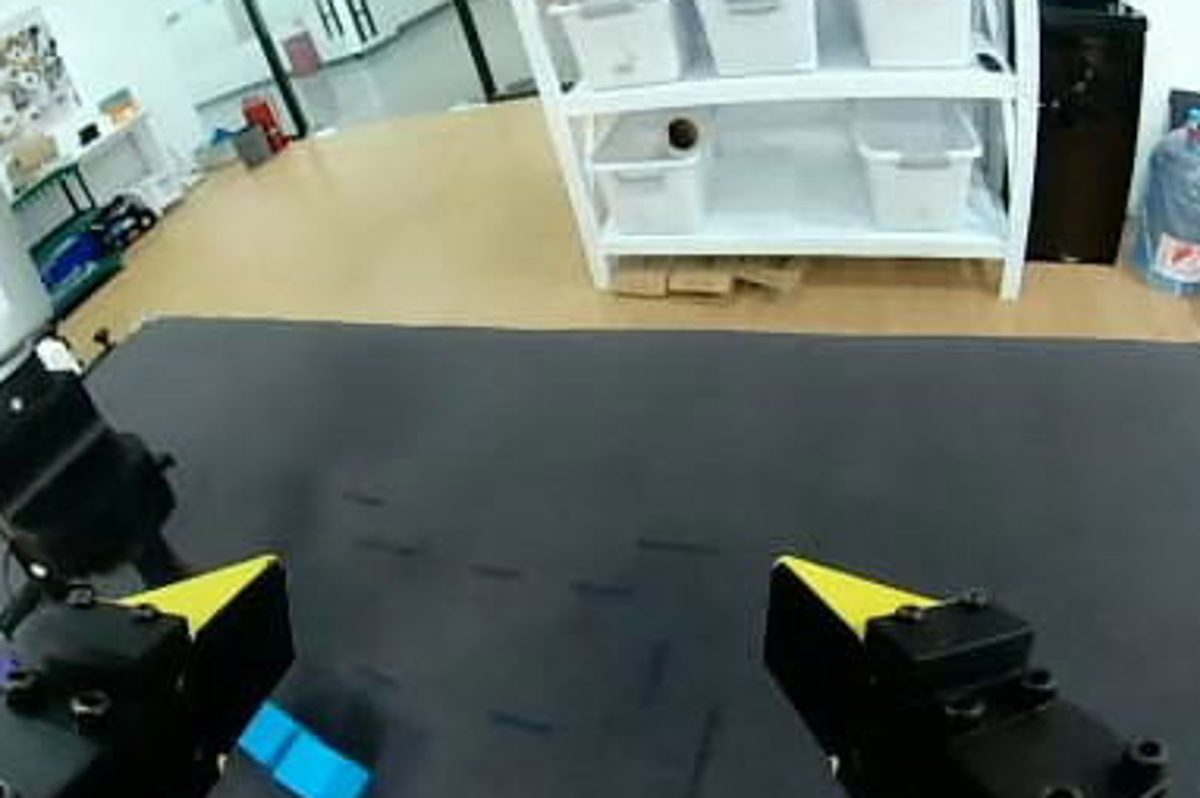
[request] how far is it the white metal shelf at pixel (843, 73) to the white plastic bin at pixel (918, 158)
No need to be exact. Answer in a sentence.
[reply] The white metal shelf at pixel (843, 73) and the white plastic bin at pixel (918, 158) sit about 270mm from each other.
